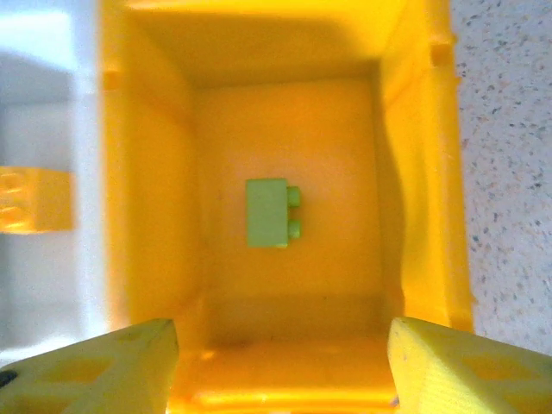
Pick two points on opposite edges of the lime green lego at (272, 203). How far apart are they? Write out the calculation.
True size ≈ 3.1 cm
Opposite edges: (272, 178), (274, 246)
Size in pixels = √((274 - 272)² + (246 - 178)²) = 68 px
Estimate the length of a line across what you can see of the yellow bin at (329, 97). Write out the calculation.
True size ≈ 11.9 cm
Opposite edges: (108, 207), (462, 203)
Size in pixels = √((462 - 108)² + (207 - 203)²) = 354 px
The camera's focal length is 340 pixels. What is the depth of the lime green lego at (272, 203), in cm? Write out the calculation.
Depth = focal length × true size / size in pixels = 340 × 3.1 / 68 = 15.5 cm
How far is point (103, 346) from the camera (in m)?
0.073
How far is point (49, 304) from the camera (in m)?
0.198
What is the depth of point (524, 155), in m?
0.180
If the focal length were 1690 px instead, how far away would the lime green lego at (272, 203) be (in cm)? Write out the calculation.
Depth = focal length × true size / size in pixels = 1690 × 3.1 / 68 = 77.0 cm
